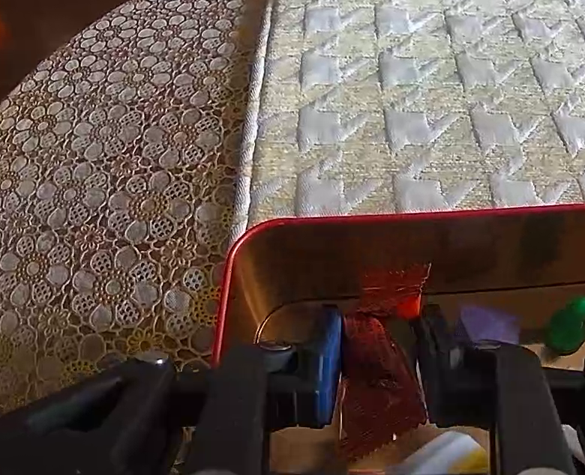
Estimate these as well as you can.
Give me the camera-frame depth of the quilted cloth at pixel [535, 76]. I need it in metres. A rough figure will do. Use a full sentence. The camera is 0.27 meters from the quilted cloth at pixel [535, 76].
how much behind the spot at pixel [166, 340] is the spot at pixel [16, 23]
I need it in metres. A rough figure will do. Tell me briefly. About 1.11 meters.
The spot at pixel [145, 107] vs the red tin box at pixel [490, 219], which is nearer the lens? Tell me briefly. That's the red tin box at pixel [490, 219].
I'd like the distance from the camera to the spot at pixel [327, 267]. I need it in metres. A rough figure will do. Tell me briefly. Looks like 0.18 meters.
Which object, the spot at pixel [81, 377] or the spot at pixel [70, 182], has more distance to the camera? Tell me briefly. I'd go with the spot at pixel [70, 182].
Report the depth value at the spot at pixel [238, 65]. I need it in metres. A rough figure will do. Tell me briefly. About 0.31 meters.
